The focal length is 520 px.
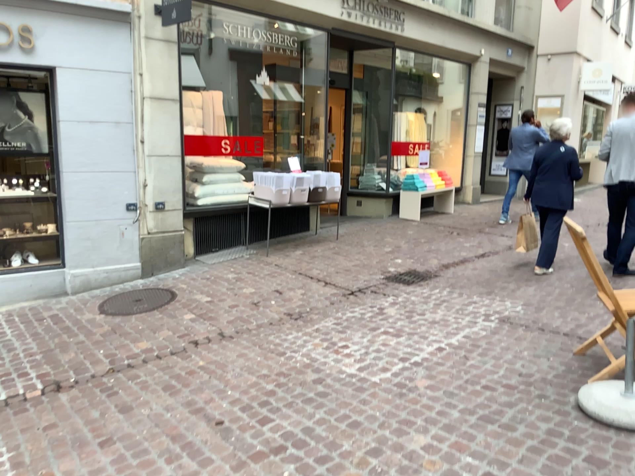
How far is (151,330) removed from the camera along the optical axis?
14.3ft

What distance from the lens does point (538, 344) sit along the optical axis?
348 cm

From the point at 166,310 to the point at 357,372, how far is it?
2275 mm

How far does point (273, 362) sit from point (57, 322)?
91.4 inches

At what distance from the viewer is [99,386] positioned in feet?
11.0

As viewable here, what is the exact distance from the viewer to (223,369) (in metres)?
3.48

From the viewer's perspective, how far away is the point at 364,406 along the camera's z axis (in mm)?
2842

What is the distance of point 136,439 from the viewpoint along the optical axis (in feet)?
8.84

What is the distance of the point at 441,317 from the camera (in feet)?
13.7

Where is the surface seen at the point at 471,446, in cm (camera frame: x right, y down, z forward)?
(73, 95, 239)

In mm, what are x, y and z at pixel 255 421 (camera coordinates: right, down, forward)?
(-301, 974, 2770)

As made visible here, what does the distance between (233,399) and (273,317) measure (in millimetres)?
1446

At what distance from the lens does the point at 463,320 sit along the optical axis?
407 cm

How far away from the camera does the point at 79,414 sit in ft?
9.90

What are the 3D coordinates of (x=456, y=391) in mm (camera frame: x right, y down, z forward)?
(807, 859, 2918)

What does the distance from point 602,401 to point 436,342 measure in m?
1.24

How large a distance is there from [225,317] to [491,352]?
87.7 inches
